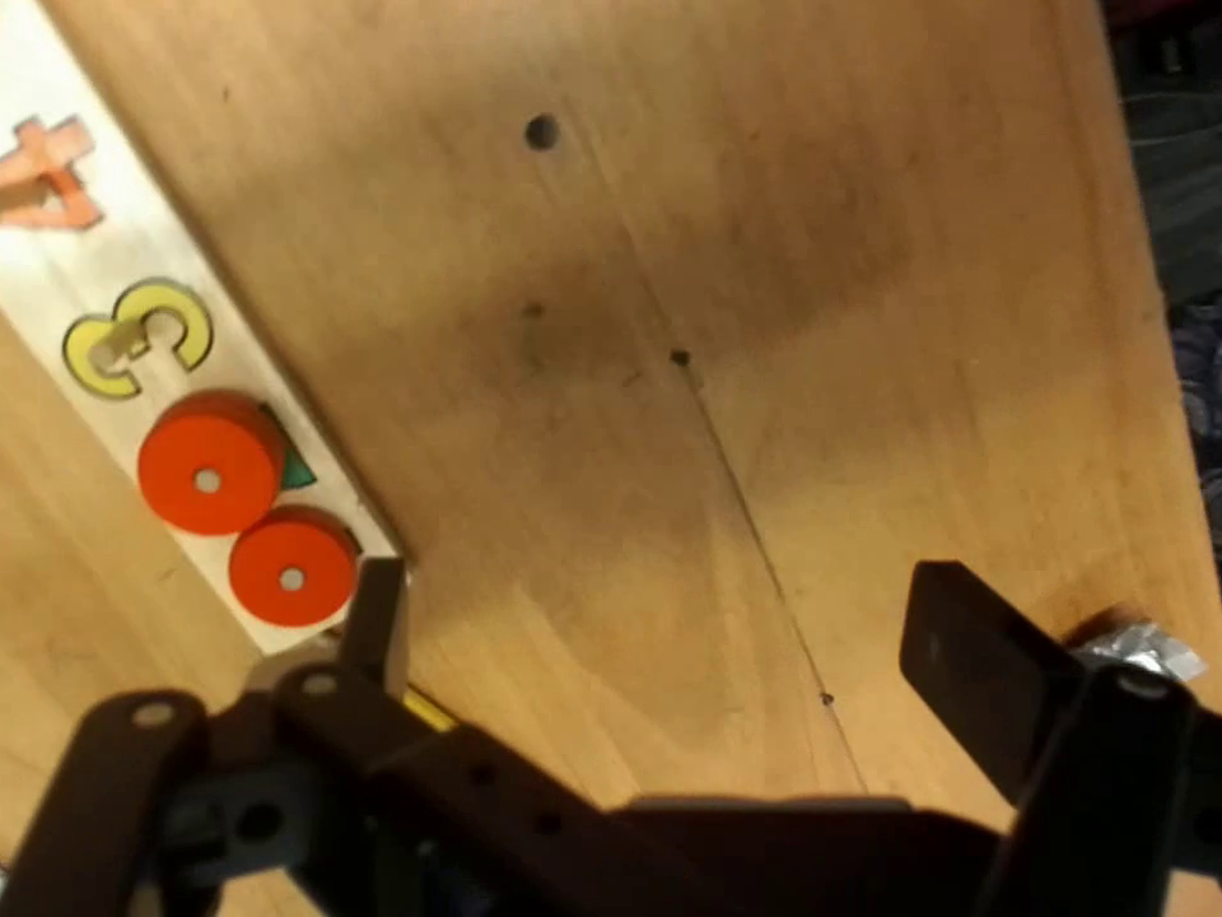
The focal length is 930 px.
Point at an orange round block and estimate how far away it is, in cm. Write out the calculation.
Location: (295, 549)
Edge pixels: (246, 607), (345, 529)
Size in pixels = √((345 − 246)² + (607 − 529)²) = 126 px
True size ≈ 3.7 cm
Distance from the camera = focal length × true size / size in pixels = 930 × 3.7 / 126 = 27.3 cm
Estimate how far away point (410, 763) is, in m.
0.093
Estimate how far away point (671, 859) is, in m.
0.077
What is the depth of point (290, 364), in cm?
27.0
